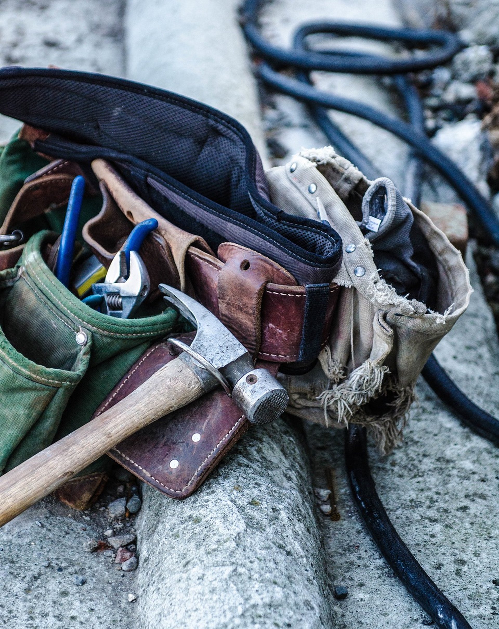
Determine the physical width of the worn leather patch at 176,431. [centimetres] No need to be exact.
Probably around 10 centimetres.
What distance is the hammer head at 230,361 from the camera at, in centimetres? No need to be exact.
The camera is 59 centimetres from the hammer head at 230,361.
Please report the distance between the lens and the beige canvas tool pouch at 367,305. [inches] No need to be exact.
24 inches or so.
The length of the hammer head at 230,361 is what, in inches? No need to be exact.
I'd put the hammer head at 230,361 at 5 inches.
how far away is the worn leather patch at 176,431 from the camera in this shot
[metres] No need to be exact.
It's 0.60 metres away.
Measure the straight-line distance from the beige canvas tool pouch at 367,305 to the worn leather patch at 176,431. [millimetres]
I get 170 millimetres.
